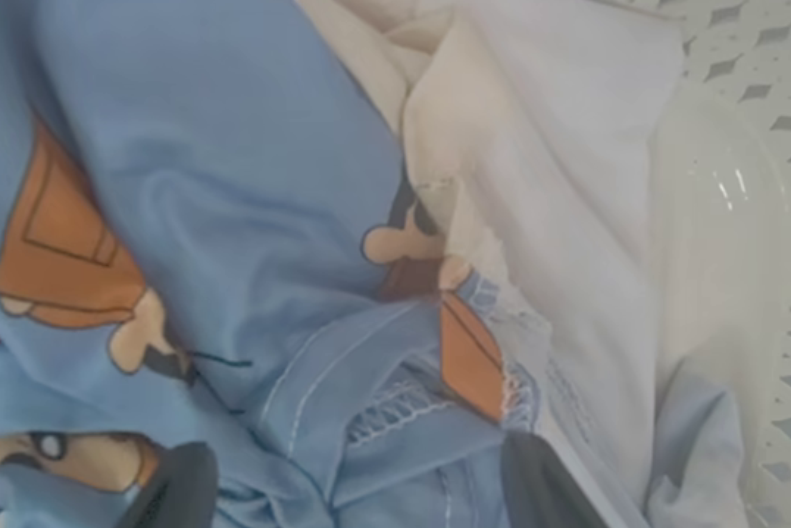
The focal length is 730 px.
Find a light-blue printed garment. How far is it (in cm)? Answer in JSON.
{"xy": [11, 88], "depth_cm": 10.9}
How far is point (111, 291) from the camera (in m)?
0.120
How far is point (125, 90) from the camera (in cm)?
11.5
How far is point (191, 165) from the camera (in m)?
0.121
